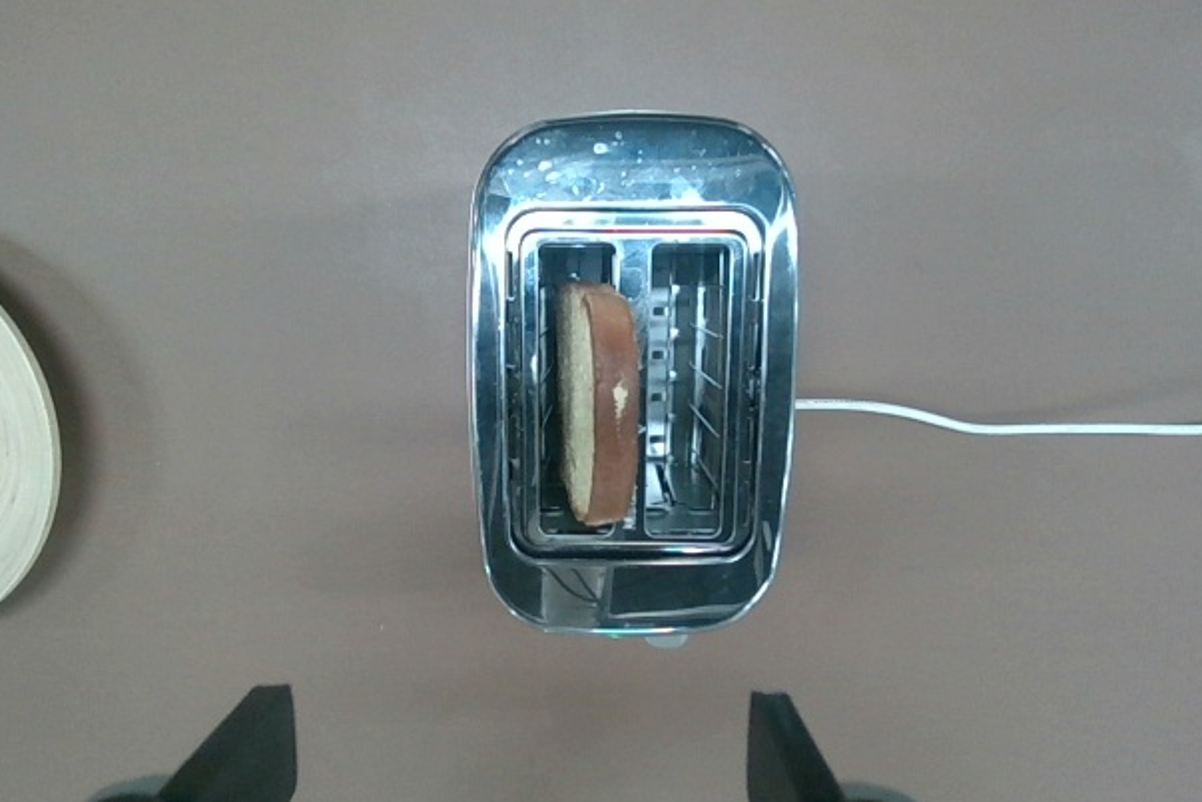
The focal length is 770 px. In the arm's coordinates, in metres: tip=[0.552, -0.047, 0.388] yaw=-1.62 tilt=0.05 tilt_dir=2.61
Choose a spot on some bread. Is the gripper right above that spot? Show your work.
Bread: at (597, 316)
Going straight down, the gripper lands at: (564, 484)
Offset right in the picture ≈ 0.016 m
Offset up in the picture ≈ 0.080 m
Picture right, in the arm's axes = (cos(yaw), sin(yaw)) = (cos(-1.62), sin(-1.62)) = (-0.049, -0.999)
Picture up, in the arm's axes = (-sin(yaw), cos(yaw)) = (0.999, -0.049)
Move = offset right · picture right + offset up · picture up = 0.016 · (-0.049, -0.999) + 0.080 · (0.999, -0.049) = (0.079, -0.020) m
Goal = tip + move = (0.552, -0.047) + (0.079, -0.020) = (0.631, -0.067) m
Distance to move = √(0.079² + (-0.020)²) = 0.081 m
Lined up (within 0.02 m)? 0.081 ≥ 0.02, so no
